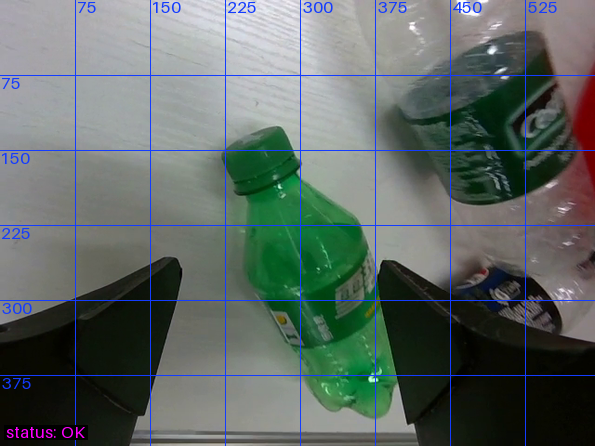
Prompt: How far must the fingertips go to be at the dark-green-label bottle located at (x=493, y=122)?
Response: It's 0.108 m.

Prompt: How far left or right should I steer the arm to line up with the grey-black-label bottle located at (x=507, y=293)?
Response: Probably 0.134 m right.

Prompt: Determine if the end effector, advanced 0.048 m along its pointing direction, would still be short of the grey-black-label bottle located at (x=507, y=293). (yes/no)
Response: No

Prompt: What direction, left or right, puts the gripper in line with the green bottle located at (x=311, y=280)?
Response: Should be right.

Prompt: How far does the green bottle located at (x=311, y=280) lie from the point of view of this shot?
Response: That's 0.152 m.

